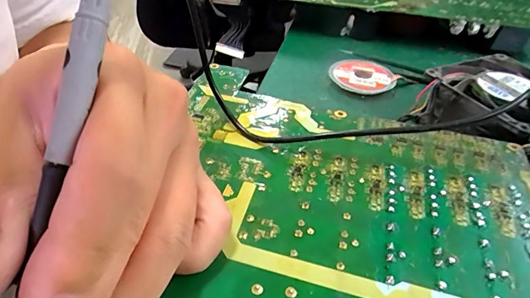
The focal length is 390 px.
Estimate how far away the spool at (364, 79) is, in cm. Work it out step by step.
Endpoints: (329, 69), (395, 85)
Physical size: about 5.9 cm
Apparent size = sqrt((395 - 329)^2 + (85 - 69)^2) = 68 px
Depth = focal length * physical size / apparent size = 390 * 5.9 / 68 = 33.8 cm
